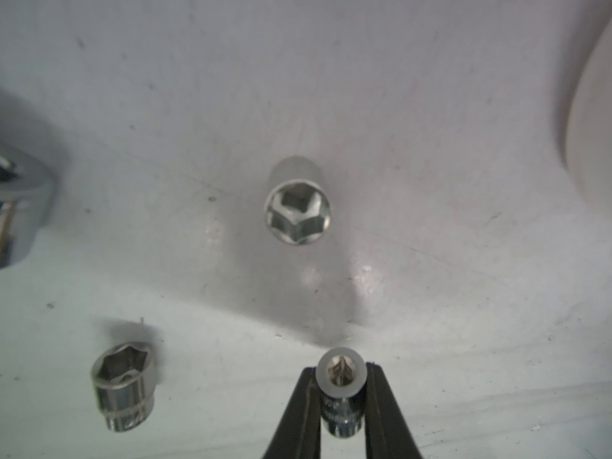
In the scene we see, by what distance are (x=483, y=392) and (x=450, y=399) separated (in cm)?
2.1

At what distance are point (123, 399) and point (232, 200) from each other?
6.9 centimetres

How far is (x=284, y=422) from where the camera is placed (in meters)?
0.067

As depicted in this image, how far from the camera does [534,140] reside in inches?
2.78

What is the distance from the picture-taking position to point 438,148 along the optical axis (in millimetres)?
71

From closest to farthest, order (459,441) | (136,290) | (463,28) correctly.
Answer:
(463,28) → (136,290) → (459,441)

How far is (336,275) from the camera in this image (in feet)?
0.299

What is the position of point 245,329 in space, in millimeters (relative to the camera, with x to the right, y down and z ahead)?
(-22, 35, 100)

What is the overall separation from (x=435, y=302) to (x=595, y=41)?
0.089 metres

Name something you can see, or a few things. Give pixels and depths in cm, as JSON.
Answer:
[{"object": "small upright socket", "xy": [341, 415], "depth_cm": 7.9}, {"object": "short socket", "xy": [123, 388], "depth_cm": 8.6}]

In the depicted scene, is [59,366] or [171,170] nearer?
[171,170]

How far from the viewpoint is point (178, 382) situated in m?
0.110

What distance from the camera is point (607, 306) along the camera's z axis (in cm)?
11.3

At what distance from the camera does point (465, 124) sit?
68mm

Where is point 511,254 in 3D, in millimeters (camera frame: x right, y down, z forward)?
(80, 9, 92)

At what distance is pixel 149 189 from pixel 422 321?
108 millimetres

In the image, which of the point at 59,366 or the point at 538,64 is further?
the point at 59,366

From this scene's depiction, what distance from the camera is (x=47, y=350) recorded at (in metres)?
0.095
